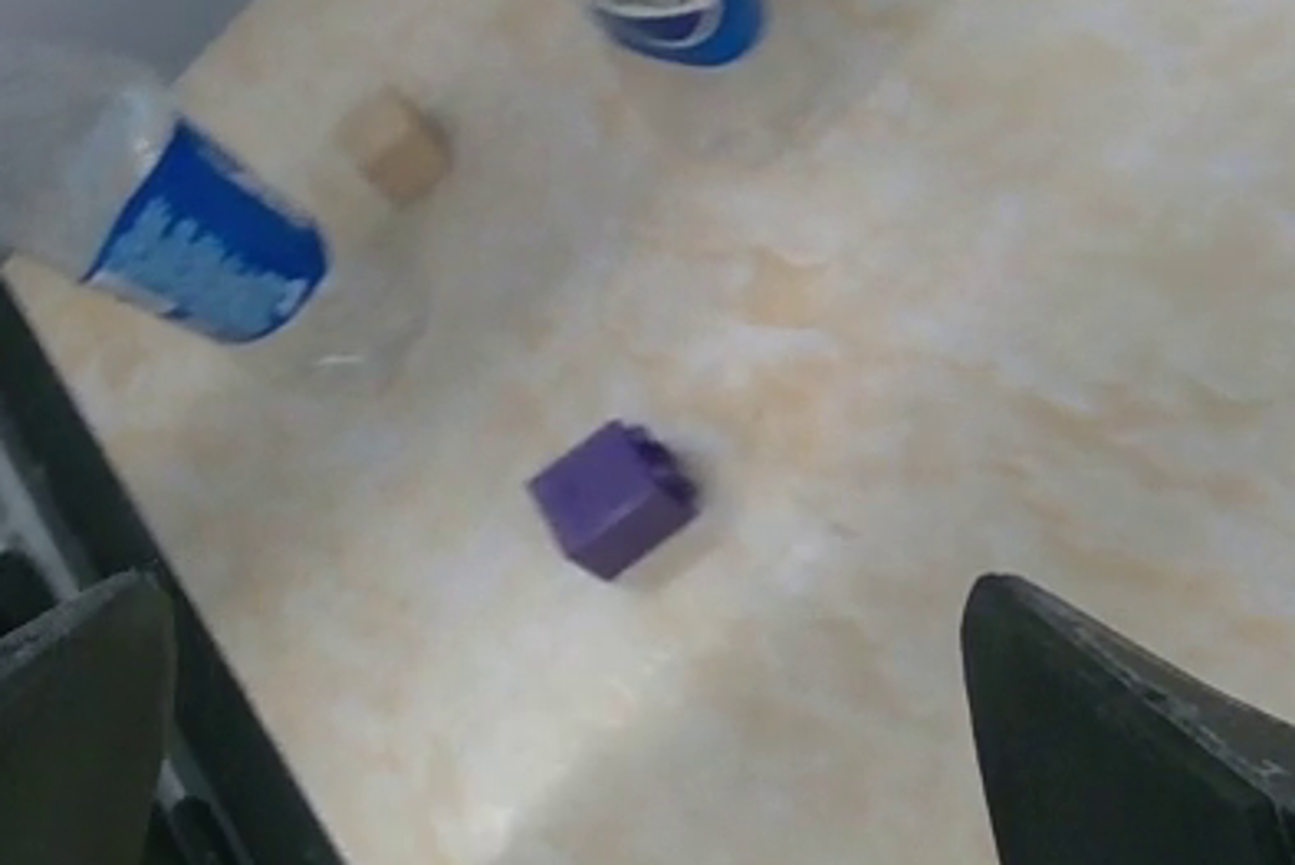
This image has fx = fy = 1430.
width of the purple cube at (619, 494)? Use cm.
4.7 cm

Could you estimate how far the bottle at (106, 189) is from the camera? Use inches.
17.0 in

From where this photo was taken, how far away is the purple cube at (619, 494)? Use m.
0.454 m

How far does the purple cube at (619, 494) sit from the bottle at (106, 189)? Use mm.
184 mm

